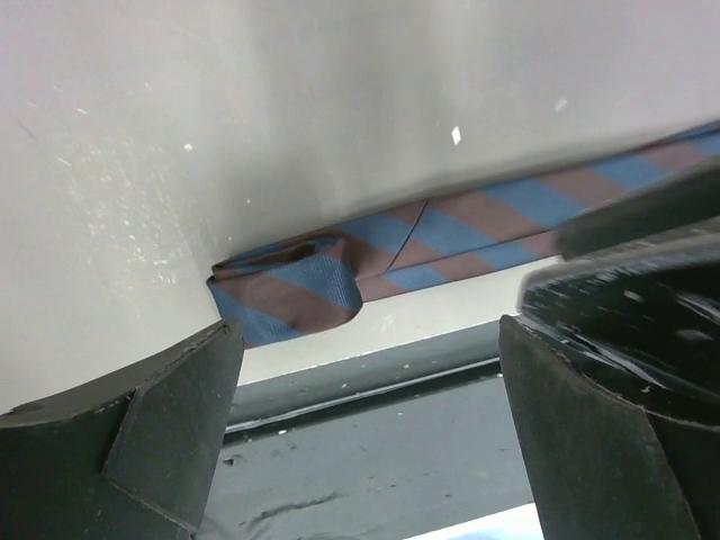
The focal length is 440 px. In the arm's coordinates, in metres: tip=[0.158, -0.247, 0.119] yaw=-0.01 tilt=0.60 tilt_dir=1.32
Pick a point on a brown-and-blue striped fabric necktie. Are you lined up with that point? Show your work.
Brown-and-blue striped fabric necktie: at (300, 286)
Going straight down, the gripper lands at: (348, 273)
Offset right in the image ~ -0.022 m
Offset up in the image ~ -0.005 m
Image right, in the arm's axes = (cos(yaw), sin(yaw)) = (cos(-0.01), sin(-0.01)) = (1.000, -0.010)
Image up, in the arm's axes = (-sin(yaw), cos(yaw)) = (0.010, 1.000)
Move = offset right * image right + offset up * image up = -0.022 * (1.000, -0.010) + (-0.005) * (0.010, 1.000) = (-0.022, -0.005) m
Target = tip + move = (0.158, -0.247) + (-0.022, -0.005) = (0.136, -0.252) m
Length of the move = sqrt((-0.022)**2 + (-0.005)**2) = 0.023 m
Lined up (within 0.02 m)? 0.023 >= 0.02, so no
